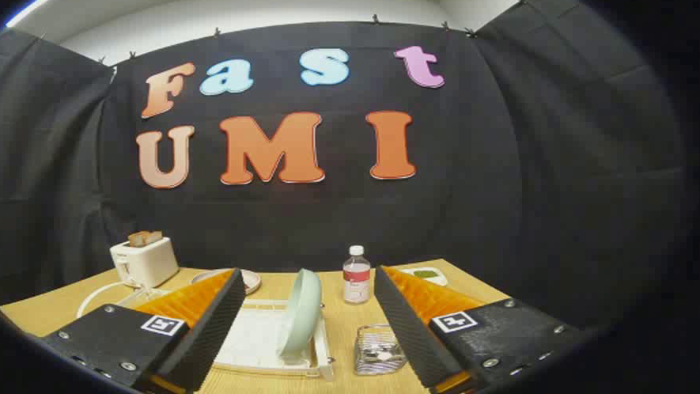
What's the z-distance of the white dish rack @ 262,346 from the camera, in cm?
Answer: 36.7
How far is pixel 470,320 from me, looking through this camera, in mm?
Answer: 75
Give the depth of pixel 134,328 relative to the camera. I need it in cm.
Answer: 5.3
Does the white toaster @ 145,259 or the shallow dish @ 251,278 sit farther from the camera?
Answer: shallow dish
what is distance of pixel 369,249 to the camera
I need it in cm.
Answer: 81.3
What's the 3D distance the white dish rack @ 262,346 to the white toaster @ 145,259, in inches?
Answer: 16.4
